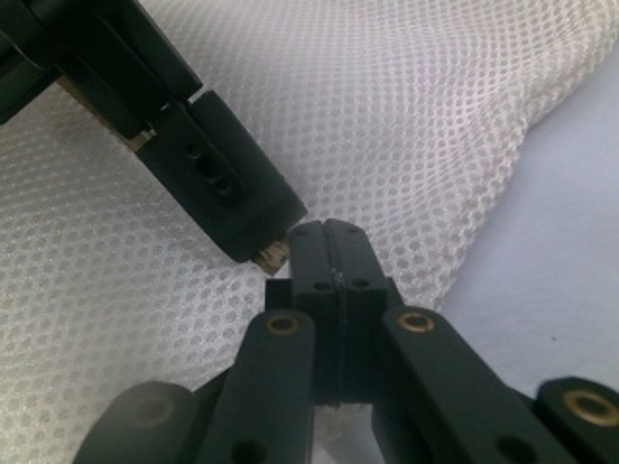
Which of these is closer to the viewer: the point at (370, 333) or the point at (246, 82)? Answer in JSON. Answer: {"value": "point at (370, 333)"}
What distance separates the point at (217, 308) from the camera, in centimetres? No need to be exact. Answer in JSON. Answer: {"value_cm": 9}
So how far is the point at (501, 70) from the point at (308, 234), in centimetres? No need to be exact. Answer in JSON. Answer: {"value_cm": 11}
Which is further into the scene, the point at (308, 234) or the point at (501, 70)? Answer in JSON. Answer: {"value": "point at (501, 70)"}
